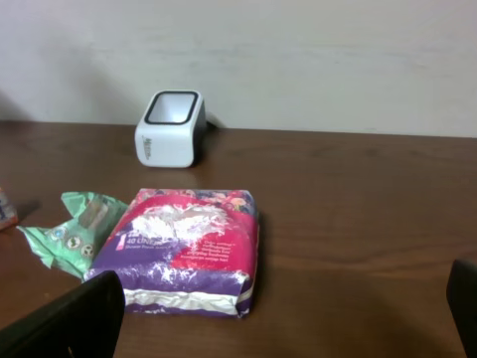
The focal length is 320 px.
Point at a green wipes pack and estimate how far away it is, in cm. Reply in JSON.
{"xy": [66, 245], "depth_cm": 29.0}
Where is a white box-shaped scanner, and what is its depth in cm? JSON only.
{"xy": [172, 125], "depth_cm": 47.0}
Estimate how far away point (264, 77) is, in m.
0.57
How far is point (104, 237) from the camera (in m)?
0.31
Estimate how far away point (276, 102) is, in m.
0.59
